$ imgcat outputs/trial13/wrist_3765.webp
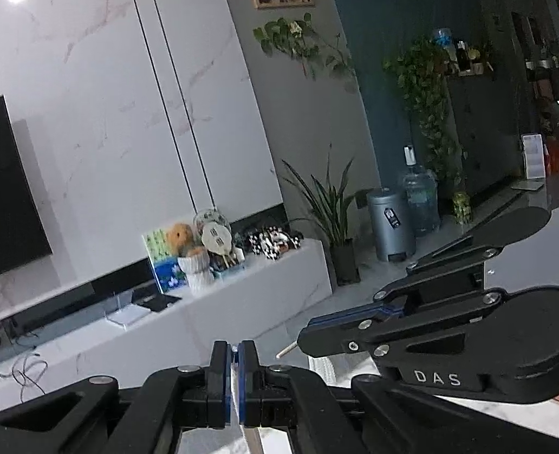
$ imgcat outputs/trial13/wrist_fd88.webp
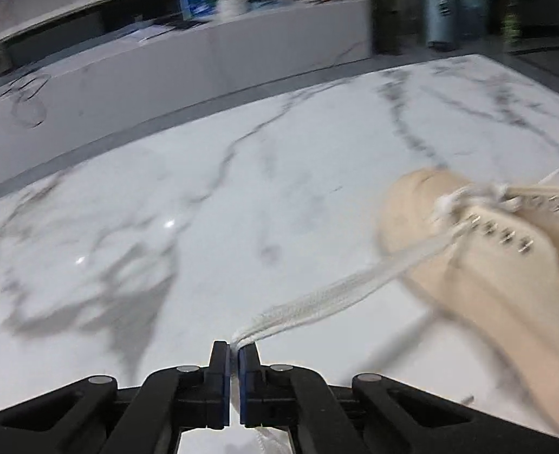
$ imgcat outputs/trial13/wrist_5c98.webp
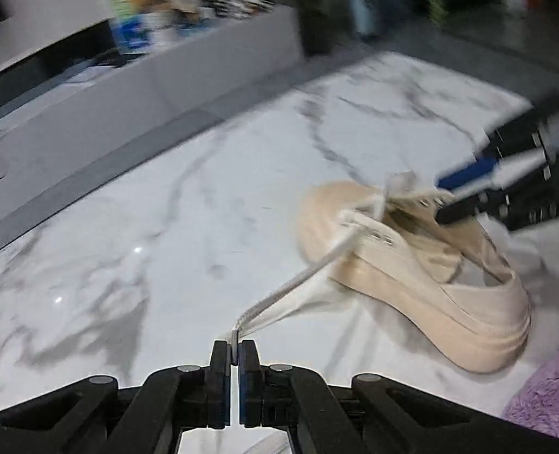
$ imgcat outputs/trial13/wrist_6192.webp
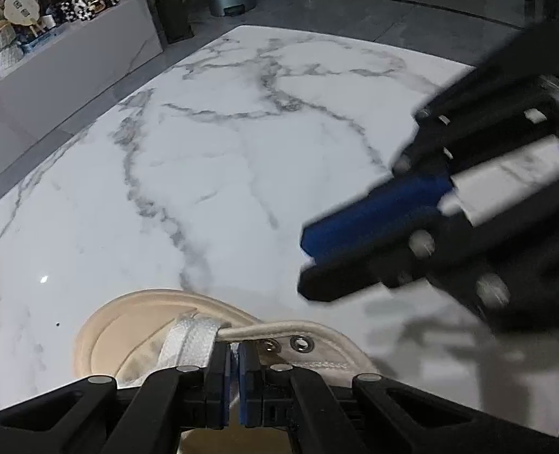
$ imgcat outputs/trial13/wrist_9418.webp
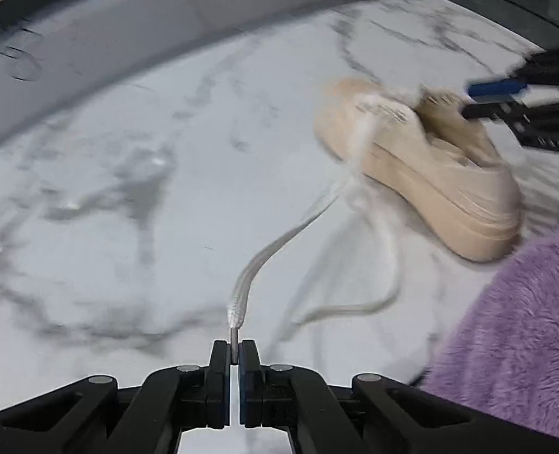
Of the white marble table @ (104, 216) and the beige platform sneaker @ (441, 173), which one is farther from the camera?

the white marble table

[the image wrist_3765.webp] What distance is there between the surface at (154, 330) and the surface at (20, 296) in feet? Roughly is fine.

approximately 2 feet

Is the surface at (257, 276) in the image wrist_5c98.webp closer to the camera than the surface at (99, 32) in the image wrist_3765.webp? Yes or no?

yes

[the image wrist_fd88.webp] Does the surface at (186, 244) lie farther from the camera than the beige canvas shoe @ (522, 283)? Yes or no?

yes

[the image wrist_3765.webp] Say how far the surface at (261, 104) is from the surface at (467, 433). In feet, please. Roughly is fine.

approximately 7 feet

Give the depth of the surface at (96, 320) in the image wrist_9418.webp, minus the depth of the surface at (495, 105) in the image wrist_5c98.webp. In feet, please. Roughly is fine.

-1 foot

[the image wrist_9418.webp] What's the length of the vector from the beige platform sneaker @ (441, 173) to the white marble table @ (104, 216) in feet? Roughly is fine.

approximately 1 foot

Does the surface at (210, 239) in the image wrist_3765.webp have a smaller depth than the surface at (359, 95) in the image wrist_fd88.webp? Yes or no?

no

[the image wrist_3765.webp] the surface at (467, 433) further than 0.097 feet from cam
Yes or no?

yes

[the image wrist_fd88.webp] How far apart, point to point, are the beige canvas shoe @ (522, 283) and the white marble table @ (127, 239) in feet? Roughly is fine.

approximately 1 foot

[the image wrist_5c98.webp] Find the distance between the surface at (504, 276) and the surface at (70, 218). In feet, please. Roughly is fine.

approximately 2 feet

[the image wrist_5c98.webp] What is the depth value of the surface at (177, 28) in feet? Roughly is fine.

approximately 5 feet

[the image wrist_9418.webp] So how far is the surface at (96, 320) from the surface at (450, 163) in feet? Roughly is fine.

approximately 1 foot

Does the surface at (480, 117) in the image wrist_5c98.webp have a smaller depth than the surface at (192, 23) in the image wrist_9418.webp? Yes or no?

yes

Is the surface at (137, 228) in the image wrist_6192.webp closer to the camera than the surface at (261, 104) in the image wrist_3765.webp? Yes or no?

yes

